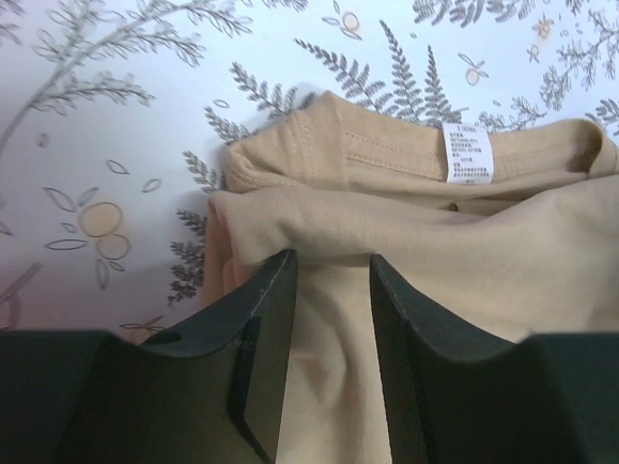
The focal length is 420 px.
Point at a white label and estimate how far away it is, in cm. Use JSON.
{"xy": [468, 148], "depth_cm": 20.4}
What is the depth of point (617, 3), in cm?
26.8
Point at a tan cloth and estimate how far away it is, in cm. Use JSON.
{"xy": [340, 185], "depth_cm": 17.0}
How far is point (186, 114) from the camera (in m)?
0.149
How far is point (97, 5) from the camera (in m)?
0.134
